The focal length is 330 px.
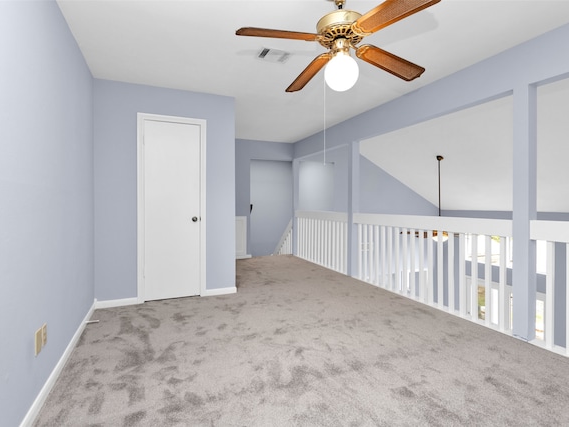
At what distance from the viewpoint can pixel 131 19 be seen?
7.54 feet

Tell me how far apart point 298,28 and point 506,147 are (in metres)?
3.45

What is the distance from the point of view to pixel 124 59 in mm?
2920

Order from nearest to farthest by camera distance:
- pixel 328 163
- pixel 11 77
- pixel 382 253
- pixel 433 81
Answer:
pixel 11 77
pixel 433 81
pixel 382 253
pixel 328 163

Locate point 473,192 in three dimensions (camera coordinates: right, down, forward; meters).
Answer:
(3.45, -0.38, 5.96)

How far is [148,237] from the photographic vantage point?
3571 mm

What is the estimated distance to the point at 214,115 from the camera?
151 inches

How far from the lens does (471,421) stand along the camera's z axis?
5.16 feet

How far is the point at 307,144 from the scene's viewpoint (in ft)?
20.1

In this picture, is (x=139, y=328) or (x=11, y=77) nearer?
(x=11, y=77)

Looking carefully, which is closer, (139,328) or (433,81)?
(139,328)

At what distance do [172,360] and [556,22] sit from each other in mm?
3524

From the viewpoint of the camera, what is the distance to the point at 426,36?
249 cm

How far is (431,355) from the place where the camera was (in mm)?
2262

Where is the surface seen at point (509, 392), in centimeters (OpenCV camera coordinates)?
(125, 99, 181)

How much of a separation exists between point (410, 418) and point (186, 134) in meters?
3.30

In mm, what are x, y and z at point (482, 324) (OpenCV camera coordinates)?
(1731, 970, 2857)

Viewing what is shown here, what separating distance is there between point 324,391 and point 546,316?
6.45 feet

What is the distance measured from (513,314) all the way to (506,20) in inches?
87.1

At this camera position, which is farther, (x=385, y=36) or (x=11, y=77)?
(x=385, y=36)

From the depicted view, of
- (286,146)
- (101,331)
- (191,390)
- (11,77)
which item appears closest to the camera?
(11,77)

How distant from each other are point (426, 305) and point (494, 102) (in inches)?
93.9

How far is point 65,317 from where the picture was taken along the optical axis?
2.27 metres
